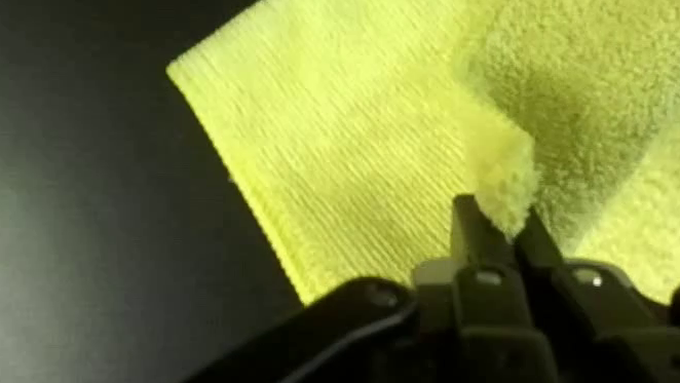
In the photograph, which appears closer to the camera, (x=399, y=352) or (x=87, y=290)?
(x=399, y=352)

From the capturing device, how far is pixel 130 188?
0.234 metres

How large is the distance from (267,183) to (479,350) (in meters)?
0.118

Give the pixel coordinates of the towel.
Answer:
(345, 108)

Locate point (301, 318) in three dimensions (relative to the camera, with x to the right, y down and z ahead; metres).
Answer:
(-0.006, 0.019, 0.117)

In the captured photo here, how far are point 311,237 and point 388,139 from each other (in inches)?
1.34

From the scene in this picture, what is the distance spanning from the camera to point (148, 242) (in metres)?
0.238

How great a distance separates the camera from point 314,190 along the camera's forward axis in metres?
0.206

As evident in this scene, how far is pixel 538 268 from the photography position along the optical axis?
0.138 m

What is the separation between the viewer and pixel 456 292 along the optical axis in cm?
12.5

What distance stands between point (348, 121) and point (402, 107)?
1.5cm

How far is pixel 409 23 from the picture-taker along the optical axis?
205 millimetres

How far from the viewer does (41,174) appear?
232 millimetres

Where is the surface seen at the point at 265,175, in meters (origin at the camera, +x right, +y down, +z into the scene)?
(-0.021, -0.005, 0.210)

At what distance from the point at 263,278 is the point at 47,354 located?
0.237 feet

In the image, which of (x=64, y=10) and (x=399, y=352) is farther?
(x=64, y=10)

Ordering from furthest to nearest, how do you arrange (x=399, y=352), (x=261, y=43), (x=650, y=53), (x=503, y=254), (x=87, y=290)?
(x=87, y=290)
(x=261, y=43)
(x=650, y=53)
(x=503, y=254)
(x=399, y=352)

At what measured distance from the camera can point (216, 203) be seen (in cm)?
23.5
